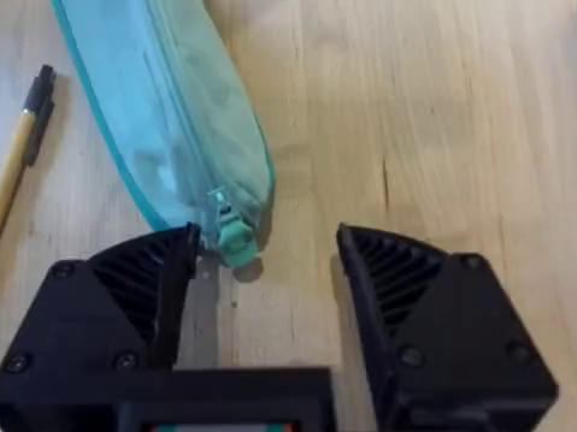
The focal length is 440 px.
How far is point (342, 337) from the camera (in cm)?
24.6
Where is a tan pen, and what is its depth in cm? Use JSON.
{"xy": [39, 106], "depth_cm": 27.2}
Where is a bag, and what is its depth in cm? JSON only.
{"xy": [157, 72], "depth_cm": 20.0}
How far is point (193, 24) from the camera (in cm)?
22.8
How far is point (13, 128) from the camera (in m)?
0.28
